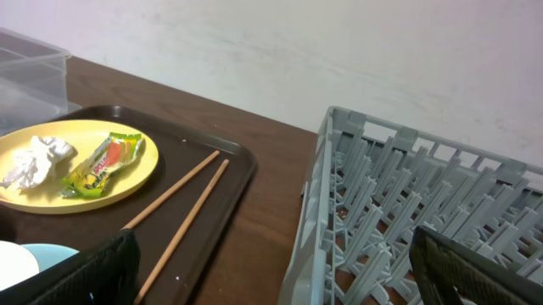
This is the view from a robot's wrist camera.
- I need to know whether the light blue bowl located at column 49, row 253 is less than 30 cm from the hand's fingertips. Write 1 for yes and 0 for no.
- 1
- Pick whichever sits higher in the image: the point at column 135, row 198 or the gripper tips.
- The point at column 135, row 198 is higher in the image.
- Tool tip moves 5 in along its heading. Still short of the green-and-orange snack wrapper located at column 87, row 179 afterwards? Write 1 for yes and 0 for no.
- 1
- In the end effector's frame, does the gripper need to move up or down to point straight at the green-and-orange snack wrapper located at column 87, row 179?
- Move the gripper down.
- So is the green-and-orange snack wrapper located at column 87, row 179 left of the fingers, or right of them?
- From what I can see, left.
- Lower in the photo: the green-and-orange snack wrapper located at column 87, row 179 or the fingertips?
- The fingertips are lower in the photo.
